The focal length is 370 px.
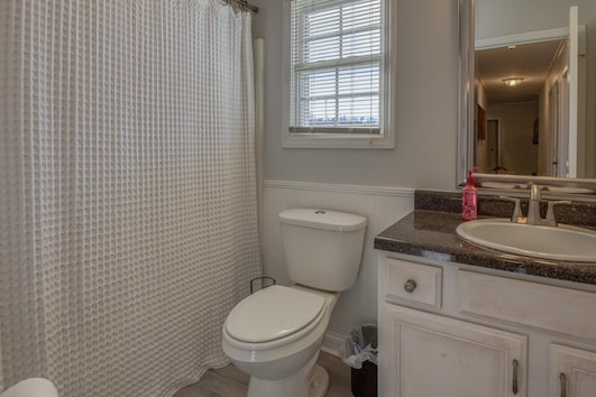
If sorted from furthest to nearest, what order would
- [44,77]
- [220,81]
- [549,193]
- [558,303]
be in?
[220,81], [549,193], [44,77], [558,303]

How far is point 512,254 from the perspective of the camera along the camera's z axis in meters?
1.05

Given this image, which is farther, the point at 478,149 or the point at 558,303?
the point at 478,149

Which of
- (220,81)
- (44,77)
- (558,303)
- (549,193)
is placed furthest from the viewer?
(220,81)

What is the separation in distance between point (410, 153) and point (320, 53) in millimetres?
759

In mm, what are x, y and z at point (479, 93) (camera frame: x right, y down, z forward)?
(793, -456, 1588)

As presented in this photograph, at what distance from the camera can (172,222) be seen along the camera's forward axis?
1.70 meters

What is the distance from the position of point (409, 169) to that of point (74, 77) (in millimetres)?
1428

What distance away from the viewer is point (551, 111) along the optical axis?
1470 millimetres

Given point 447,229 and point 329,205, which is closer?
point 447,229

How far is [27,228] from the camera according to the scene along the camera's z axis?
119cm

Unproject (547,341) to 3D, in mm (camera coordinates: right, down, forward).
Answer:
(713, 409, 1029)

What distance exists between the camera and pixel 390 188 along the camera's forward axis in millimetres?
1813

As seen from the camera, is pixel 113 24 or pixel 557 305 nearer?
pixel 557 305

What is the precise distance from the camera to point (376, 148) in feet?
6.04

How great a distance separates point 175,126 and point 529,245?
1551 mm

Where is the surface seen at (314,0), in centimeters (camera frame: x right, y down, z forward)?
(9, -108, 201)

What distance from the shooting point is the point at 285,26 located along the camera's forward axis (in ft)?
6.89

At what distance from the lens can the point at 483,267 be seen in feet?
3.51

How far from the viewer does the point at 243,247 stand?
214cm

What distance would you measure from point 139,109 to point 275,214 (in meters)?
0.98

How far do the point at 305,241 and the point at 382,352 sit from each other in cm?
66

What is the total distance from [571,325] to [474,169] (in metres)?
0.79
